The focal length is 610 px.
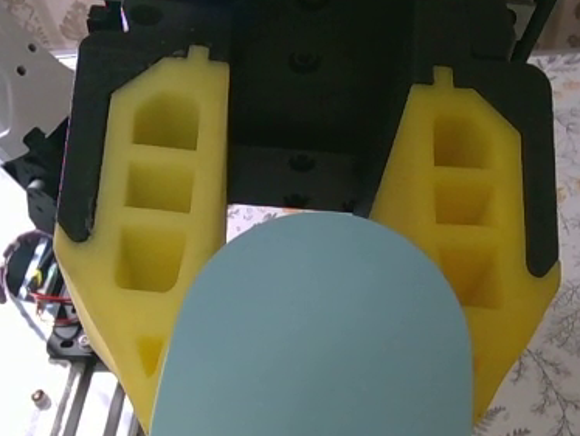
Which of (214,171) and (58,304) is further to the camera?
(58,304)

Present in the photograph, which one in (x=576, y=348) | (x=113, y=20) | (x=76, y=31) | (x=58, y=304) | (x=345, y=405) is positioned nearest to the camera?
(x=345, y=405)

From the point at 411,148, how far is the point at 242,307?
44 mm

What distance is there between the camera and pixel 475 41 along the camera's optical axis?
0.111 m

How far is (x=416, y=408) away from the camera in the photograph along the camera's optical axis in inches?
2.87

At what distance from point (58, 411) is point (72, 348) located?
0.157 ft

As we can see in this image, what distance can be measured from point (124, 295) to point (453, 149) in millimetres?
63

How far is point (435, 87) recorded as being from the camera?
10.7 centimetres

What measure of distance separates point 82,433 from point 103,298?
0.363 m

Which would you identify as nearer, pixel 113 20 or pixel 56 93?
pixel 113 20

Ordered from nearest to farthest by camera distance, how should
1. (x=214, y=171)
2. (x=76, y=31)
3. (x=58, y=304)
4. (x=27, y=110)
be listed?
1. (x=214, y=171)
2. (x=27, y=110)
3. (x=58, y=304)
4. (x=76, y=31)

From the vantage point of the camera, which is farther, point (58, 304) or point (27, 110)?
point (58, 304)

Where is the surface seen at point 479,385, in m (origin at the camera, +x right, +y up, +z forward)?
(0.030, -0.026, 0.093)

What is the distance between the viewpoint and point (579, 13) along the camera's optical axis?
0.663m

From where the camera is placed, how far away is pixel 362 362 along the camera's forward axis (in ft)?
0.247

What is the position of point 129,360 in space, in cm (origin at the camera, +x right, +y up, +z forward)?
(-2.4, -2.1, 8.9)

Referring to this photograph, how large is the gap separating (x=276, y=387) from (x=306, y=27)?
0.072m

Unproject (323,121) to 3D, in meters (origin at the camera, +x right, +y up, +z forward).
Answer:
(0.007, 0.021, 0.133)

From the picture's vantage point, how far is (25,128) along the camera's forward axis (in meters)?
0.370

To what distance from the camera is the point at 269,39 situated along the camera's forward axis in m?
0.120

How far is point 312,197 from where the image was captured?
0.490 feet

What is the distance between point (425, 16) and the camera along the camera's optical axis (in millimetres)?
112

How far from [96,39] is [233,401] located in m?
0.068
